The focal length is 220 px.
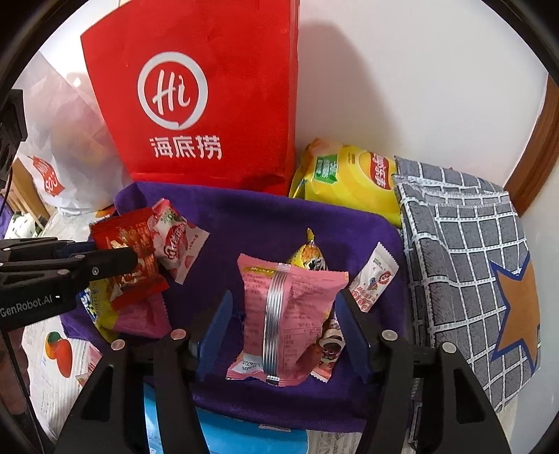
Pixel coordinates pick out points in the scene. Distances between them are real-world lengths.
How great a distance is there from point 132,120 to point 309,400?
0.327m

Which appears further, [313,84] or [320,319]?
[313,84]

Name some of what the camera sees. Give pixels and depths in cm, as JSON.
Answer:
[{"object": "pink packet", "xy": [287, 314], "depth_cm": 12.5}, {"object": "purple towel", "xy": [245, 217], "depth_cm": 24.1}, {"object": "red bag", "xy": [210, 105], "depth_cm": 15.5}]

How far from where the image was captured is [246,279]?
0.460ft

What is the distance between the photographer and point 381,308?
0.163m

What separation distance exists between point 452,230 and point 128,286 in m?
0.345

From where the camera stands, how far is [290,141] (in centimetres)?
20.1

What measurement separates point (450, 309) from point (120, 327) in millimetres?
285

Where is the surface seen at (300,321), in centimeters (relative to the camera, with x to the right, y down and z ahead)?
(1.1, 5.3, 12.7)

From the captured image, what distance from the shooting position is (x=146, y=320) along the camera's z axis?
15.3cm

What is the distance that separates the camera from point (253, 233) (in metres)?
0.234

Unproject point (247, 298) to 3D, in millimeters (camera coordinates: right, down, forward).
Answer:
(-23, 39, 132)

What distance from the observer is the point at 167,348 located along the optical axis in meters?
0.065

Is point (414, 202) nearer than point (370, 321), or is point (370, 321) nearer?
point (370, 321)

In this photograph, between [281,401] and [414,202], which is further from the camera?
[414,202]

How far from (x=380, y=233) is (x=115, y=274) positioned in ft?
0.774

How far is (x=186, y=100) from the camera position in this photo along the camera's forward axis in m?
0.151

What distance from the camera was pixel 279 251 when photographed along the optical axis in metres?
0.221
